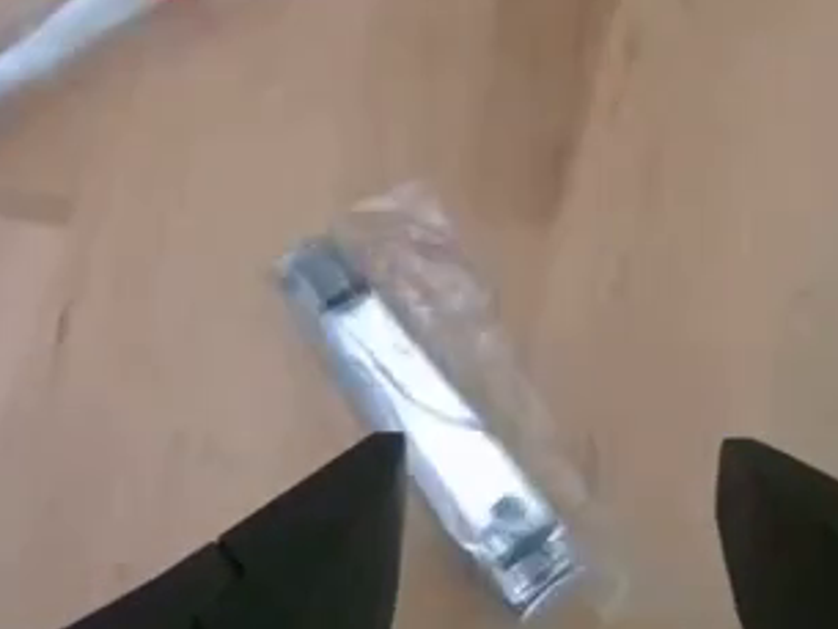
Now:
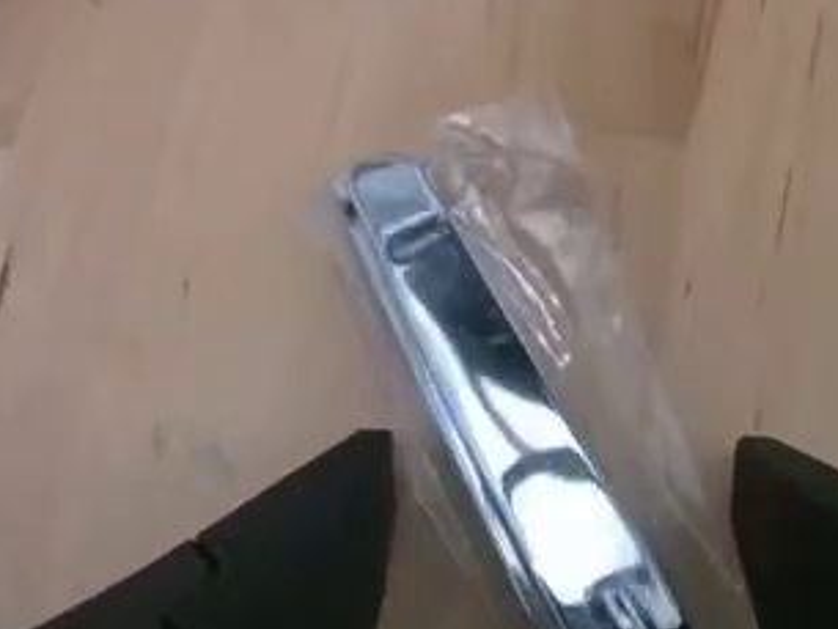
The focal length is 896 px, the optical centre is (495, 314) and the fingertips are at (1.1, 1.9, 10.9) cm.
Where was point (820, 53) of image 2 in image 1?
[646, 165]
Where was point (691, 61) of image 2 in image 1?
[556, 168]
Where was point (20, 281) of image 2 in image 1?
[75, 327]
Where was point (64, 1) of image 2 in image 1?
[101, 117]
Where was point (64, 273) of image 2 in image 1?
[105, 321]
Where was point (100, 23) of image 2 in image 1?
[127, 134]
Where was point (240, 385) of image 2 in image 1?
[232, 403]
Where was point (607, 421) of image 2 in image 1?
[496, 410]
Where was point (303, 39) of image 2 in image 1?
[277, 150]
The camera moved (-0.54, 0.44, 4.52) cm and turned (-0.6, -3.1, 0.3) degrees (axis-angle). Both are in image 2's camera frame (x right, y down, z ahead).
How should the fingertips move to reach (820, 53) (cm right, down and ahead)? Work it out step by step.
Same point in image 1: (646, 165)
Lens distortion: small
Corrected for the turn = (646, 165) rotated by (0.6, 3.1, -0.3) degrees = (696, 153)
Disparity in x = 696 − 820 = -124 px
Pixels from centre = 696 − 495 = 201 px
Depth = (focal length × move right − pixels from centre × move ahead) / disparity = (896 × (-0.54) − 201 × 4.52) / (-124) = (-483.84 − 908.52) / (-124) = -1392.36 / (-124) = 11.2 cm
Right of the camera = (x − centre x) × depth / focal length = (820 − 495) × 11.2 / 896 = 4.1 cm
Down from the camera = (y − centre y) × depth / focal length = (53 − 314) × 11.2 / 896 = -3.3 cm
Offset = (right, down, depth) − fingertips = (4.1, -3.3, 11.2) − (1.1, 1.9, 10.9) = (3.0, -5.2, 0.3) cm
Between the fingers? no
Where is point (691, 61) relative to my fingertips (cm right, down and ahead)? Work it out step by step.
Same point in image 1: (556, 168)
Lens distortion: small
Corrected for the turn = (556, 168) rotated by (0.6, 3.1, -0.3) degrees = (604, 157)
Disparity in y = 157 − 61 = 96 px
Pixels from centre = 157 − 314 = -157 px
Depth = (focal length × move down − pixels from centre × move ahead) / disparity = (896 × 0.44 − (-157) × 4.52) / 96 = (394.24 − (-709.64)) / 96 = 1103.88 / 96 = 11.5 cm
Right of the camera = (x − centre x) × depth / focal length = (691 − 495) × 11.5 / 896 = 2.5 cm
Down from the camera = (y − centre y) × depth / focal length = (61 − 314) × 11.5 / 896 = -3.2 cm
Offset = (right, down, depth) − fingertips = (2.5, -3.2, 11.5) − (1.1, 1.9, 10.9) = (1.4, -5.1, 0.6) cm
Between the fingers? no
